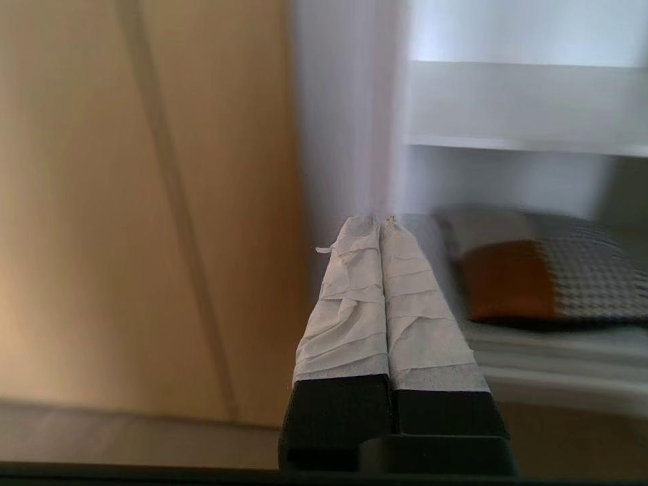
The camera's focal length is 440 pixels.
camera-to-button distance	no button visible
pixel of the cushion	[565, 279]
